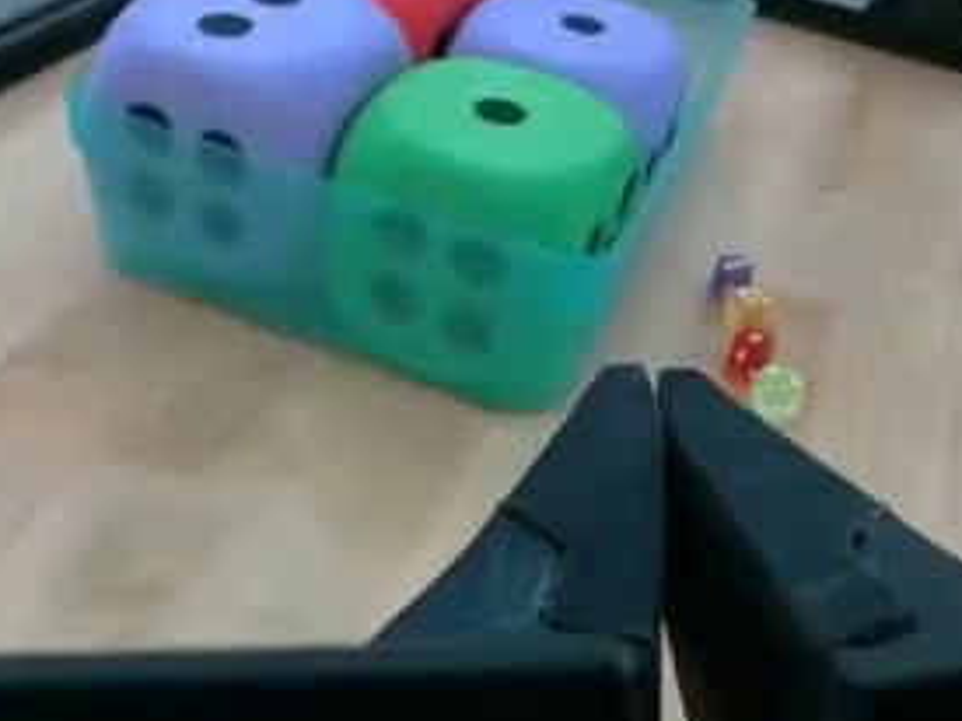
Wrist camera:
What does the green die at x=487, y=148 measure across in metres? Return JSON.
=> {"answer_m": 0.074}
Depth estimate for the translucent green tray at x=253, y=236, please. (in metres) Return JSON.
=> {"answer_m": 0.347}
